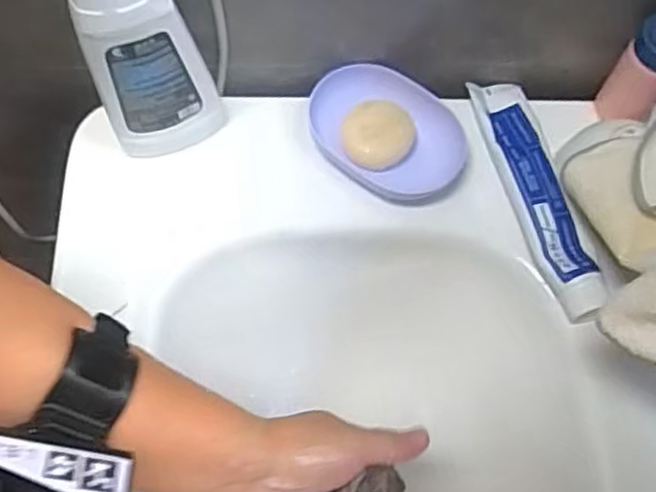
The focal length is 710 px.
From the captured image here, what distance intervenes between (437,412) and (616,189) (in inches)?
8.58

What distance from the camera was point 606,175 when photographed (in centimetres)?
50.7

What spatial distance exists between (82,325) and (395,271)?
27.5 cm

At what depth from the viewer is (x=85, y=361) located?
0.33m

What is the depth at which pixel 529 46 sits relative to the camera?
1.876ft

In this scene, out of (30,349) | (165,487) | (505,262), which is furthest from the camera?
(505,262)

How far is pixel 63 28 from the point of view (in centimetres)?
52.0

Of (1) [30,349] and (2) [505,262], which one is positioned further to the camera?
(2) [505,262]

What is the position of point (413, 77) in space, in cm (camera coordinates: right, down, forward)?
(7.0, -13.9, 58.1)

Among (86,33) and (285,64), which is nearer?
(86,33)

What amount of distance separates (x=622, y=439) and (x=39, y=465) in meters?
0.41

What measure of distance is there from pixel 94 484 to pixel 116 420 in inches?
1.52

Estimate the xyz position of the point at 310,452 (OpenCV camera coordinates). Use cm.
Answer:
(-1.0, 11.2, 38.4)

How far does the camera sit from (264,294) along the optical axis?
1.834 feet

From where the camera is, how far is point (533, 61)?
1.918 ft

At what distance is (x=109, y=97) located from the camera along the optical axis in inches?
19.14

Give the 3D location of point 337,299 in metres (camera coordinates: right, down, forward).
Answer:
(0.007, 0.042, 0.563)

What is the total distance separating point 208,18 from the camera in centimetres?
52.1

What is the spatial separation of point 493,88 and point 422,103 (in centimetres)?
8.2

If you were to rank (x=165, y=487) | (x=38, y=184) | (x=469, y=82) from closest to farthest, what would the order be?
(x=165, y=487)
(x=469, y=82)
(x=38, y=184)

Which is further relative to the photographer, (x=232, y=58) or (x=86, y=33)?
(x=232, y=58)

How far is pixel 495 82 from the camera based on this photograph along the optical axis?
0.60 meters

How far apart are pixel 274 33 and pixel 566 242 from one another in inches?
10.72
